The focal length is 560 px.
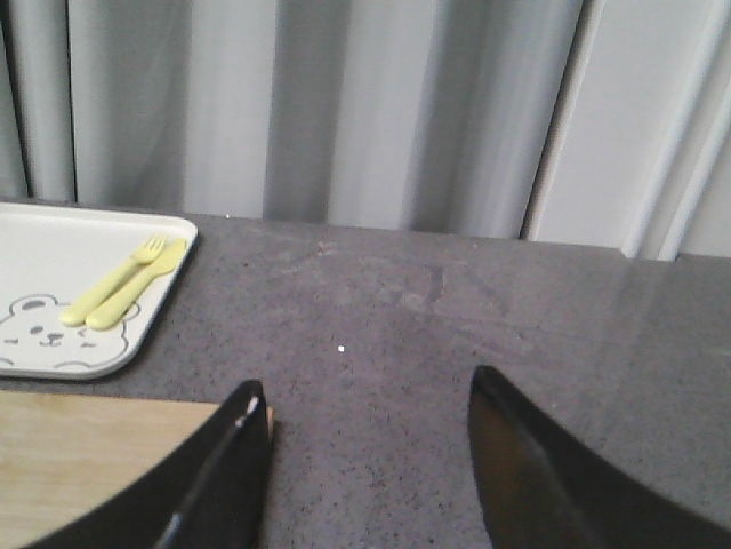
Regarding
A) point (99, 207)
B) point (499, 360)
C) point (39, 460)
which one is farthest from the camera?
point (99, 207)

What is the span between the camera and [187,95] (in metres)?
0.662

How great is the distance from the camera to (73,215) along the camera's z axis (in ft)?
2.037

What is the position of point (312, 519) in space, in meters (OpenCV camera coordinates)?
(-0.029, 0.152, 0.334)

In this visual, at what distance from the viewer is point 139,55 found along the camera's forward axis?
24.69 inches

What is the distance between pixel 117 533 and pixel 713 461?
45.9 cm

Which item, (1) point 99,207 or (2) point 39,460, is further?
(1) point 99,207

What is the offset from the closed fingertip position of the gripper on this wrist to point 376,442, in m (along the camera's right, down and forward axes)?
(0.007, 0.094, 0.276)

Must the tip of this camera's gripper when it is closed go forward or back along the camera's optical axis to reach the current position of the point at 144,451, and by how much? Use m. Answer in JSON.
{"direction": "forward", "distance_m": 0.228}

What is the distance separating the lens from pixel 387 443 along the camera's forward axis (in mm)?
393

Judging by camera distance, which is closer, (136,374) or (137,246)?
(136,374)

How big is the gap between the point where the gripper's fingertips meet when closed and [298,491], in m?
0.263

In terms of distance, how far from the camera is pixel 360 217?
2.350 feet

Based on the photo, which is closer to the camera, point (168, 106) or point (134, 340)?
point (134, 340)

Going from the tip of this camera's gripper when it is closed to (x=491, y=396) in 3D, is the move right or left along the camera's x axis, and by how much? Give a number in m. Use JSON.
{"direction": "right", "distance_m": 0.020}

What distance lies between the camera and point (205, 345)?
46.3cm

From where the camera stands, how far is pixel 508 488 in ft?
0.292

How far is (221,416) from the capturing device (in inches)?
3.76

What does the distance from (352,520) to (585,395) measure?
0.229 meters

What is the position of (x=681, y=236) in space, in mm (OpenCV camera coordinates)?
(385, -30, 683)

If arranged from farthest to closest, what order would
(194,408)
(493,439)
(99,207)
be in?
(99,207) → (194,408) → (493,439)

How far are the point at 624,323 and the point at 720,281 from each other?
0.188m

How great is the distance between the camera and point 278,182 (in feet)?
2.262

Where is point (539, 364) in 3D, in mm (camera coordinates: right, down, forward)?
(154, 89, 489)

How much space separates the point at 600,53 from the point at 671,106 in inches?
4.14

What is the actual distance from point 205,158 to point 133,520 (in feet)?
2.184

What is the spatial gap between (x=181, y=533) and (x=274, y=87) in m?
0.614
